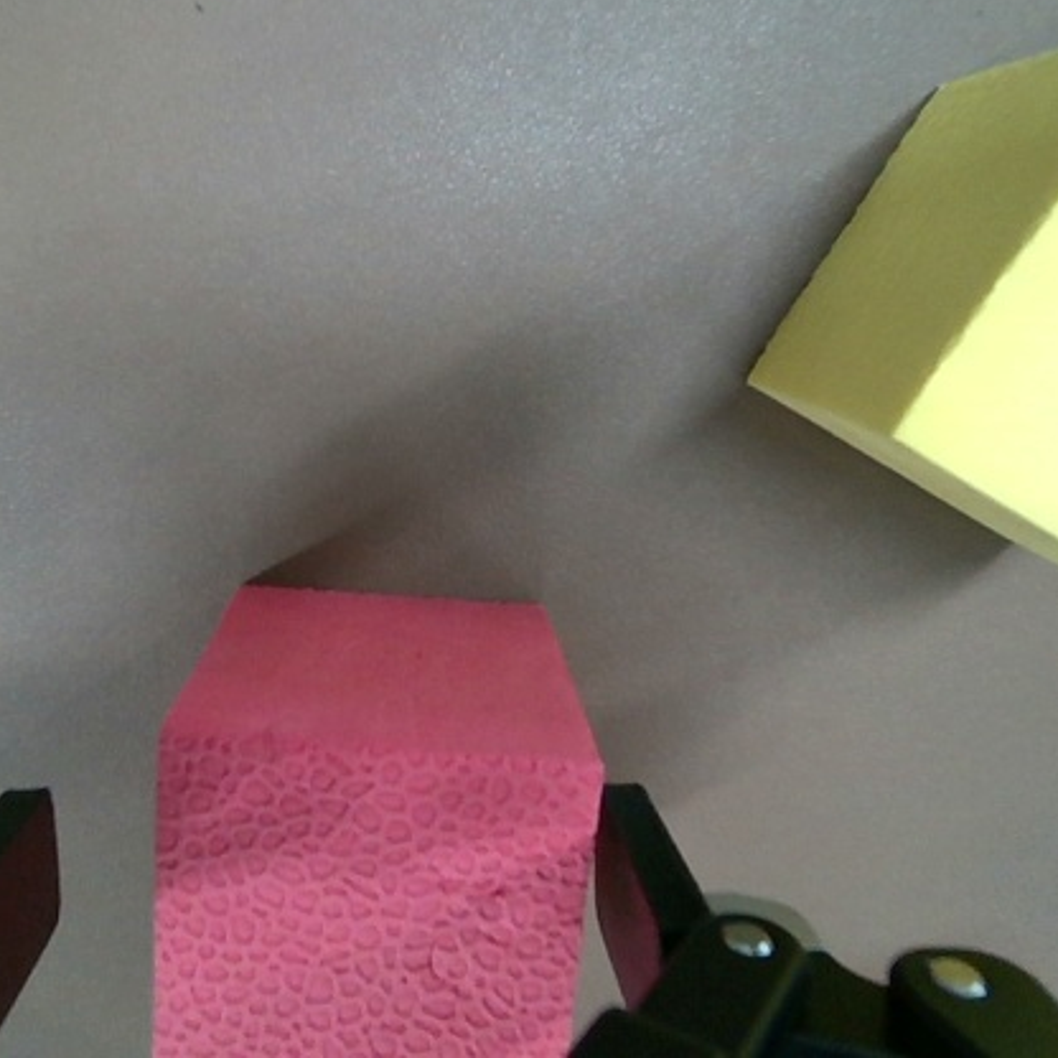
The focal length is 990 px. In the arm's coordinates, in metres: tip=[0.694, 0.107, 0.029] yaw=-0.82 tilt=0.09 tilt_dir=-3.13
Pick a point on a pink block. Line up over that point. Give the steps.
Pink block: at (380, 776)
Spot straight below the gripper: (325, 809)
Offset right in the picture ≈ 0.011 m
Offset up in the picture ≈ 0.020 m
Picture right, in the arm's axes = (cos(yaw), sin(yaw)) = (cos(-0.82), sin(-0.82)) = (0.682, -0.731)
Picture up, in the arm's axes = (-sin(yaw), cos(yaw)) = (0.731, 0.682)
Move = offset right × picture right + offset up × picture up = 0.011 × (0.682, -0.731) + 0.020 × (0.731, 0.682) = (0.022, 0.006) m
New position = tip + move = (0.694, 0.107) + (0.022, 0.006) = (0.716, 0.113) m
Length of the move = √(0.022² + 0.006²) = 0.023 m
Lined up before moving (within 0.02 m)? 0.023 ≥ 0.02, so no
